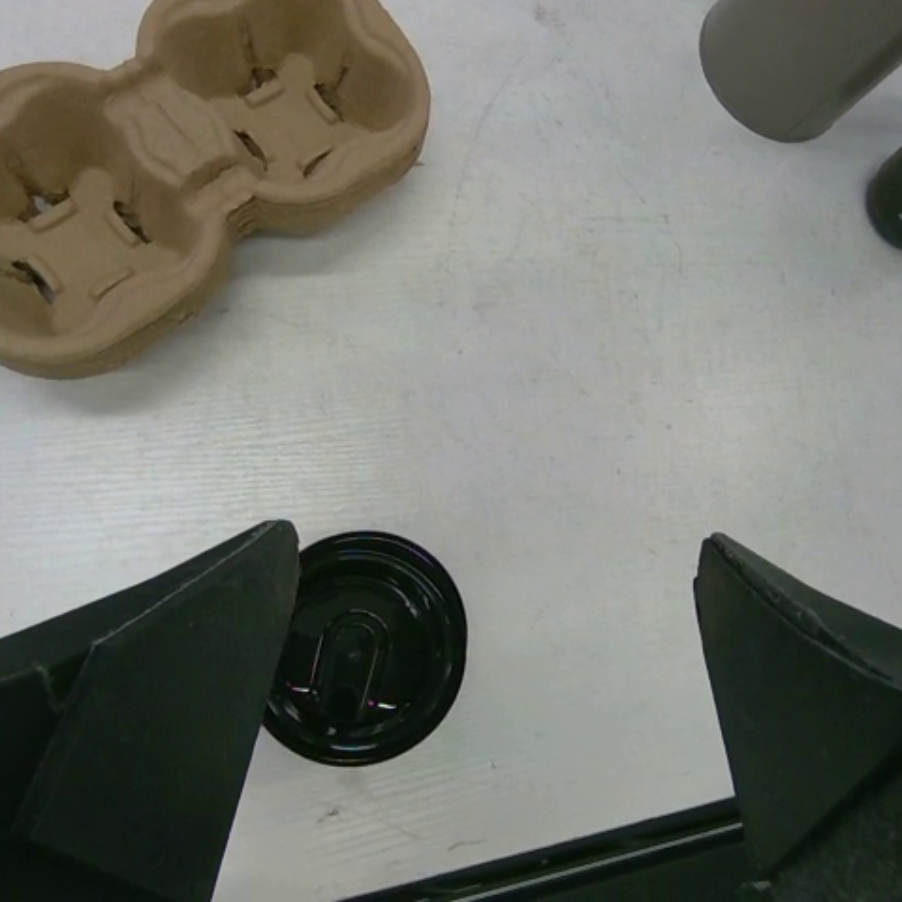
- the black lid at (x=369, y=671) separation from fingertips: 18.6 cm
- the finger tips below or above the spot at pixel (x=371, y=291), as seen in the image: below
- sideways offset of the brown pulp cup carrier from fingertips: 18.0 cm left
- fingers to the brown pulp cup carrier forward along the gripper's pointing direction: 20.0 cm
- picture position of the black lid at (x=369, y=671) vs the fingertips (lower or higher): lower
